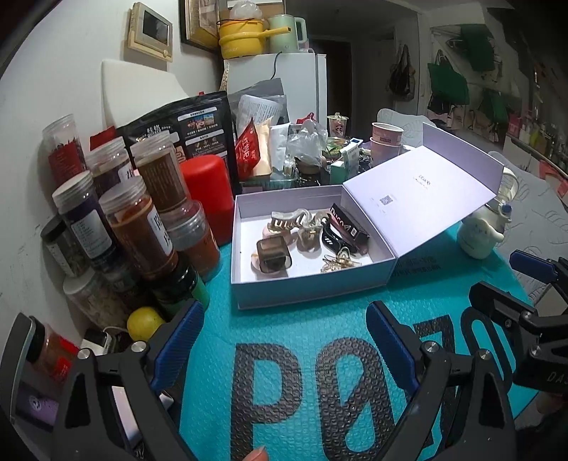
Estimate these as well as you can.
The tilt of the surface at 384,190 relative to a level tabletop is 26 degrees.
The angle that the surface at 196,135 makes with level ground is 77 degrees.
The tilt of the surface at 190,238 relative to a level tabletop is 81 degrees.
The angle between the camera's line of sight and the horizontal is 38 degrees.
